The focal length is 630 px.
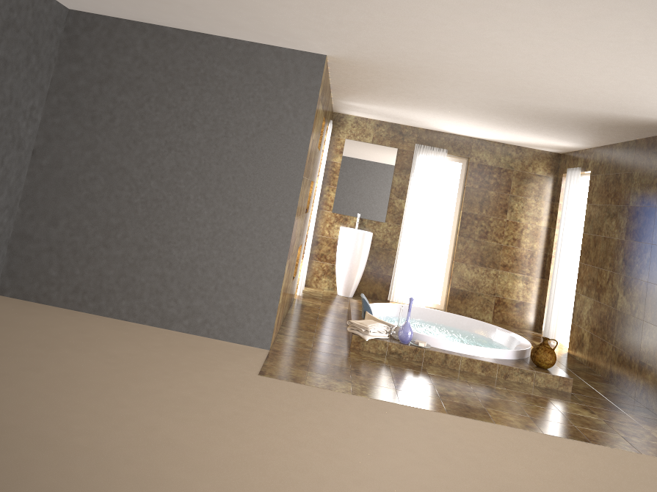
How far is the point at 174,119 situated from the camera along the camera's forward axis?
5.37 m

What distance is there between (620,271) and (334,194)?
3908mm

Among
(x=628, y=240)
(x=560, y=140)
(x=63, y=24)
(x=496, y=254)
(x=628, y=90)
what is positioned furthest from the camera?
(x=496, y=254)

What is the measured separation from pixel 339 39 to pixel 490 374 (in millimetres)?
3324

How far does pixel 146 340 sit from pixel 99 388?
1140 millimetres

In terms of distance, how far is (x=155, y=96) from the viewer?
5354 millimetres

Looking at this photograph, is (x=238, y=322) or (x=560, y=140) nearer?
(x=238, y=322)

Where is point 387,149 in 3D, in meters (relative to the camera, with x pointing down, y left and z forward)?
(-1.37, -0.85, 9.12)

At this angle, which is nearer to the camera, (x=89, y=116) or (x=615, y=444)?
(x=615, y=444)

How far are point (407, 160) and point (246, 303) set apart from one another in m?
4.42

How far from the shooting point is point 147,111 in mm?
5366

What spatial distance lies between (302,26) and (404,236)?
5123 mm

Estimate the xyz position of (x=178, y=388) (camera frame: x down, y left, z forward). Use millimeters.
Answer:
(845, 920, 4189)

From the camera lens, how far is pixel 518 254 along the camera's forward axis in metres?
9.20

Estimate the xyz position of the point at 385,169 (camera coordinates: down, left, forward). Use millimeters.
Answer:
(-1098, -816, 9140)

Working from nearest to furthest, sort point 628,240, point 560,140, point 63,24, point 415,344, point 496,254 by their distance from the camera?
point 63,24
point 415,344
point 628,240
point 560,140
point 496,254

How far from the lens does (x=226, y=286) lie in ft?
17.9

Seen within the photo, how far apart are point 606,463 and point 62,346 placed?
362cm

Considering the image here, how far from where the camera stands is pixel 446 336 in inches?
282

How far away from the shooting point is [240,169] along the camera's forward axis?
5387 millimetres

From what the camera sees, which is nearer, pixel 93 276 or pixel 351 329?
pixel 93 276

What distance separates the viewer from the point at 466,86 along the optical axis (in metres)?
5.54

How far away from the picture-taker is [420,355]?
6100 mm
